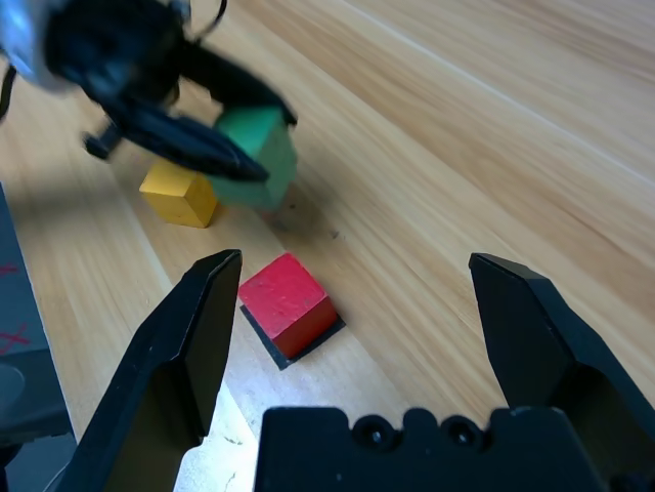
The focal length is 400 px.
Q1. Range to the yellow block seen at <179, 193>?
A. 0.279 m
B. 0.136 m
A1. A.

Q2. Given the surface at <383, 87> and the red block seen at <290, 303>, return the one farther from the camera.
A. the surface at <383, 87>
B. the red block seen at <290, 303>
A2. A.

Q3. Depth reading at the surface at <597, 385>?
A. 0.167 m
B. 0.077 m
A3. B.

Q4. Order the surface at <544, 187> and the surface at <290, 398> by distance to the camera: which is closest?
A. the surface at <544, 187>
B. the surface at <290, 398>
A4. B.

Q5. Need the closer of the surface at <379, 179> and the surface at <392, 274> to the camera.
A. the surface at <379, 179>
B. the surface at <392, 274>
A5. B.

